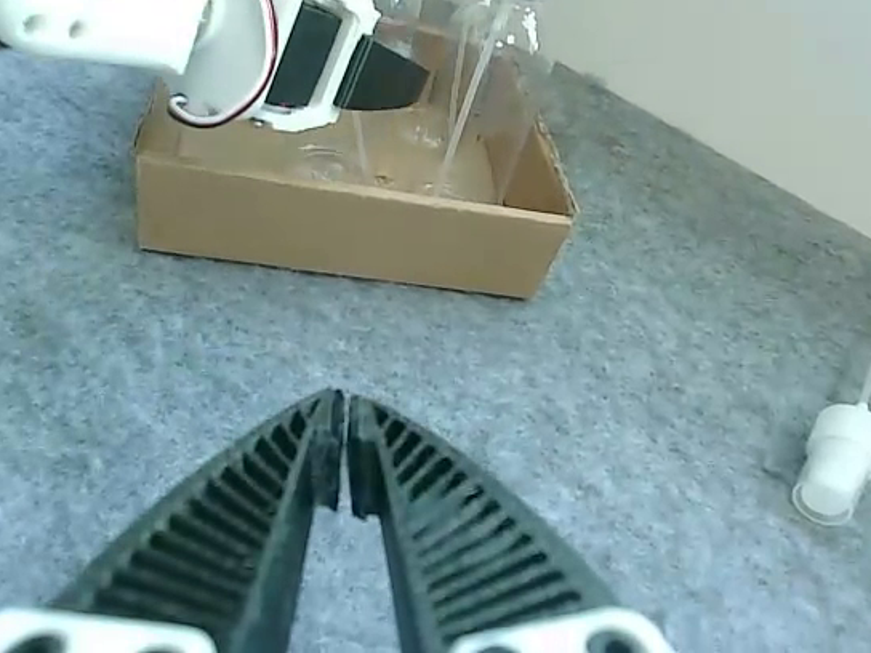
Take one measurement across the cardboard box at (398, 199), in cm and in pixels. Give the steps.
Physical size ≈ 15.0 cm
Edges: (136, 175), (572, 216)
Apparent size = √((572 - 136)² + (216 - 175)²) = 438 px
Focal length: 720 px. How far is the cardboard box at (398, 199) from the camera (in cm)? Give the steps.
Distance from the camera = focal length · physical size / apparent size = 720 · 15.0 / 438 = 24.7 cm
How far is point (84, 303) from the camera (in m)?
0.234
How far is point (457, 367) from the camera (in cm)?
25.1
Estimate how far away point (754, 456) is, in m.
0.252
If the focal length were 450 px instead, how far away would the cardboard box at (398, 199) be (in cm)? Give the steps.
Distance from the camera = focal length · physical size / apparent size = 450 · 15.0 / 438 = 15.4 cm
